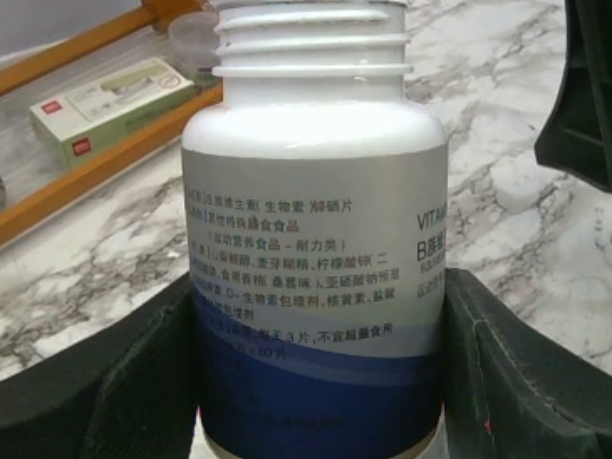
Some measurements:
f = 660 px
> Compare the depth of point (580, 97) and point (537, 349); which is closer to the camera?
point (537, 349)
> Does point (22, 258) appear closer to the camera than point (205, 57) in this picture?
yes
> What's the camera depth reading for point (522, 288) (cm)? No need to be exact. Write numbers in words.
forty-one centimetres
